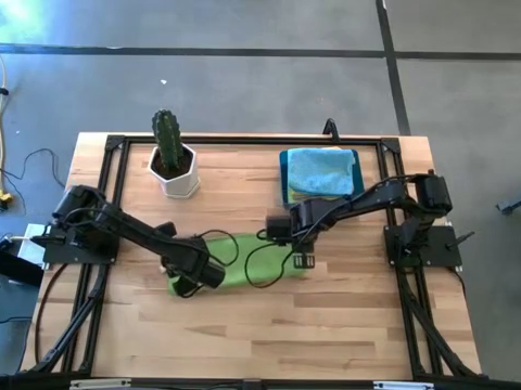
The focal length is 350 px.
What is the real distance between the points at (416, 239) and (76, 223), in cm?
79.9
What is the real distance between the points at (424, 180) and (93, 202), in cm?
67.2
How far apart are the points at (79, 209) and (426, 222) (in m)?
0.75
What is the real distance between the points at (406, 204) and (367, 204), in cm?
7.2
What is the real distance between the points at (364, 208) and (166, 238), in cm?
40.8
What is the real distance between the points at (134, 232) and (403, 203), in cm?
52.6
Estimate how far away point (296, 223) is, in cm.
80.7
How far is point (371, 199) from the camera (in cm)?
69.9
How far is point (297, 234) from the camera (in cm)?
78.8
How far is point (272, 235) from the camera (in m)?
0.83
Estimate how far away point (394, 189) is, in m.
0.68
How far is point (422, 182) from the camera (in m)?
0.70
